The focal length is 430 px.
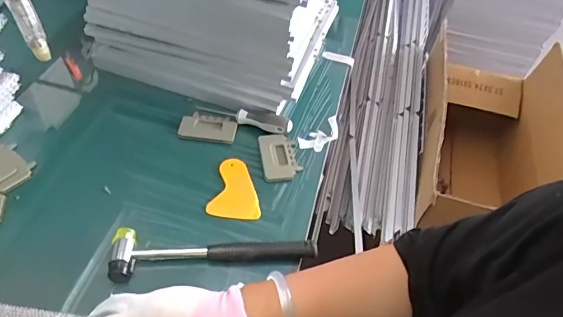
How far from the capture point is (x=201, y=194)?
0.879m

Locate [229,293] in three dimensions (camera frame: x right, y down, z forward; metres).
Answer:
(-0.053, 0.136, 0.435)

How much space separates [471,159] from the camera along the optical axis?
1153 millimetres

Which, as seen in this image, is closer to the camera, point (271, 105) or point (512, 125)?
point (271, 105)

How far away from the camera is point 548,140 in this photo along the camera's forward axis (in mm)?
1109

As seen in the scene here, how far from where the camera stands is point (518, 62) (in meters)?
1.432

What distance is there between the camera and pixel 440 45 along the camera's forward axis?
3.585 ft

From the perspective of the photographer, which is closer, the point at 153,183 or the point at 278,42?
the point at 278,42

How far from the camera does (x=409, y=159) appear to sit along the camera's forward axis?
90.4 centimetres

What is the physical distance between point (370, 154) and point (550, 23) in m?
0.896

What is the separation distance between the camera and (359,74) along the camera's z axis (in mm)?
1076

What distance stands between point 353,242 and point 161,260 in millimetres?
359

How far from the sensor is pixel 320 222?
811 mm

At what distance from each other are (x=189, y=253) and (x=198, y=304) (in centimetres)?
10.3

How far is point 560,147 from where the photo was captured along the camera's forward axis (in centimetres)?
111.9

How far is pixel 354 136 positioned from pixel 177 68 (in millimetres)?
396

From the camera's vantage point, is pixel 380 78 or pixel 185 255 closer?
pixel 185 255

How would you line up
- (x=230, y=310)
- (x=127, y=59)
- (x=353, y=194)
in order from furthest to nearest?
(x=353, y=194), (x=127, y=59), (x=230, y=310)

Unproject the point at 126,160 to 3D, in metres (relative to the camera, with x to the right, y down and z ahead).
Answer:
(-0.311, 0.004, 0.864)

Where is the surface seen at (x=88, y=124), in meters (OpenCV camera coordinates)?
(-0.360, -0.063, 0.805)

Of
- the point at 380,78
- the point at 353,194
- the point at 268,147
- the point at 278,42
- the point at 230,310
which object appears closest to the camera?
the point at 230,310

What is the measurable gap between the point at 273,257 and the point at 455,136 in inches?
30.04

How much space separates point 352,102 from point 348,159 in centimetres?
18.8
